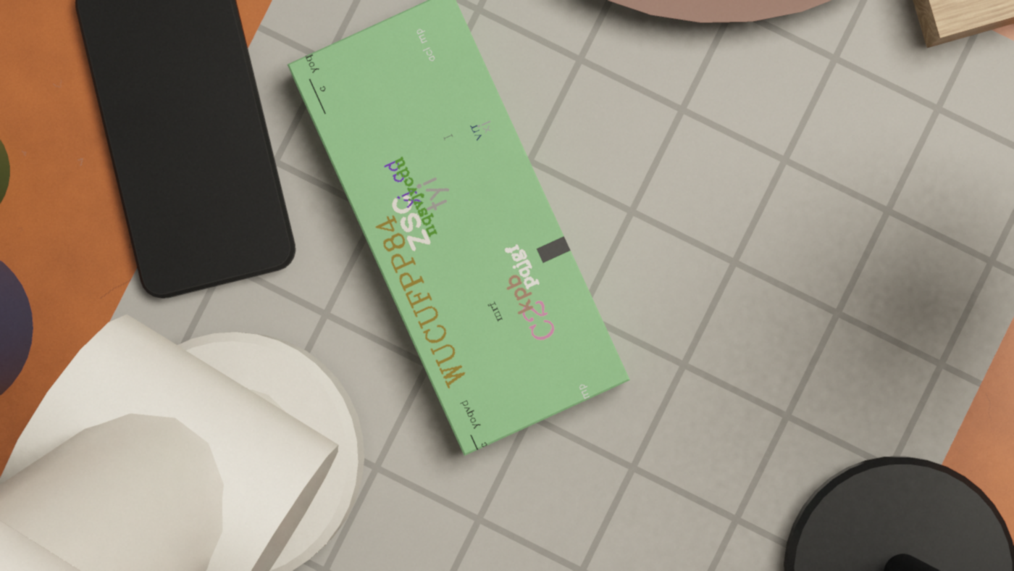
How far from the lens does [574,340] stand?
2.440ft

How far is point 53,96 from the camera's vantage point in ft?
2.55

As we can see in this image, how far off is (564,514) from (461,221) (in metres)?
0.14

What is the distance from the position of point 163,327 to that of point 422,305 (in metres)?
0.12

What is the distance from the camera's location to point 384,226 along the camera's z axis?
0.75m

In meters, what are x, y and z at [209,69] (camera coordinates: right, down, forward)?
(-0.133, -0.097, 0.767)

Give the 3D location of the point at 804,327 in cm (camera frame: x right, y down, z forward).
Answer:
(13.3, 1.9, 76.6)

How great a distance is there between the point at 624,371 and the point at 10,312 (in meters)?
0.27

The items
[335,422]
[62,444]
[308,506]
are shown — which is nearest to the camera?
[62,444]

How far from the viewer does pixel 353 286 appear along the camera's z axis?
77.0 centimetres

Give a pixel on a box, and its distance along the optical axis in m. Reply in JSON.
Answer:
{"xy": [458, 223], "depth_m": 0.747}

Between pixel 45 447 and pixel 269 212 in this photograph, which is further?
pixel 269 212

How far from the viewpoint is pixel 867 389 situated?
2.507ft

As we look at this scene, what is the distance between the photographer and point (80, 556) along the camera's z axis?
47.1cm

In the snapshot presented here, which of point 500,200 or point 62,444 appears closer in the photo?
point 62,444

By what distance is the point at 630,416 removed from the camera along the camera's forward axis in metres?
0.77

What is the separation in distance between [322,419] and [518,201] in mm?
127

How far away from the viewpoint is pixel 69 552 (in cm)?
46.8
